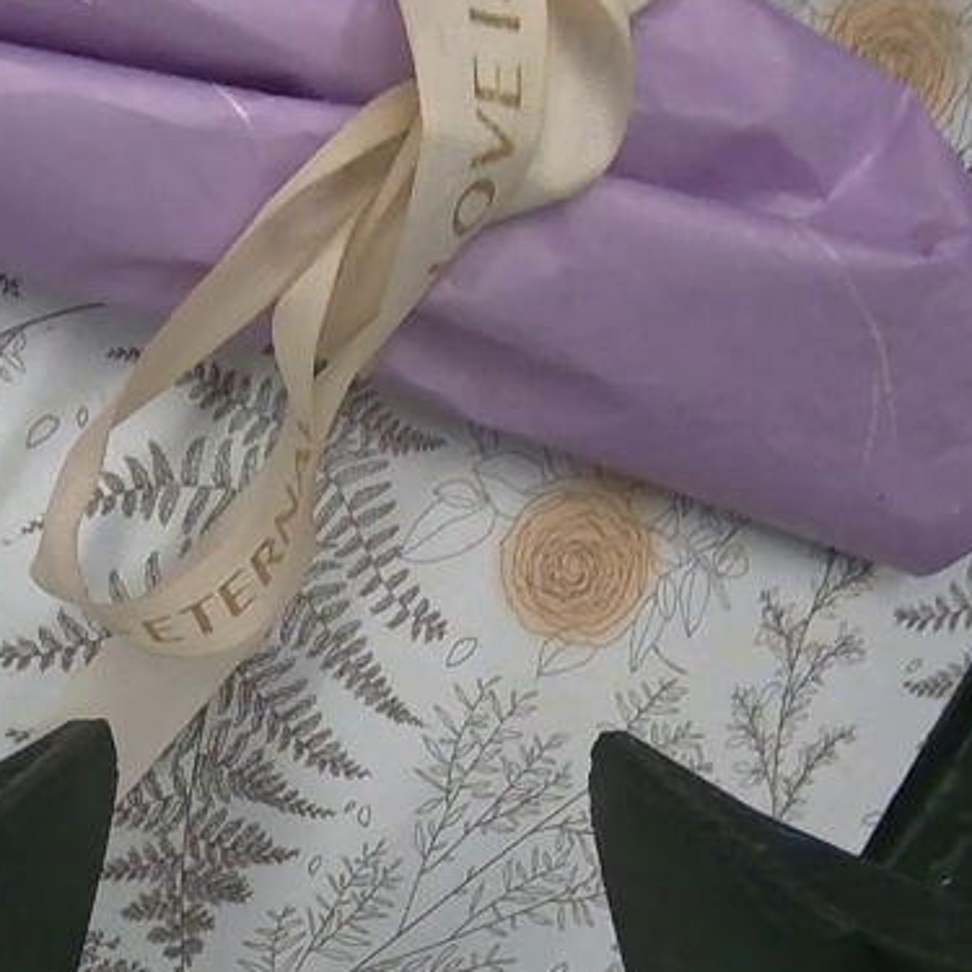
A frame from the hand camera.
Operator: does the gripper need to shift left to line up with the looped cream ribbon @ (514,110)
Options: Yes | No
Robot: No
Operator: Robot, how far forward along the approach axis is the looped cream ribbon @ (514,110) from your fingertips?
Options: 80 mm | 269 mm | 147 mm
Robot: 80 mm
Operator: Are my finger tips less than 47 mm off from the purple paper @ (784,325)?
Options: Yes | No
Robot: No
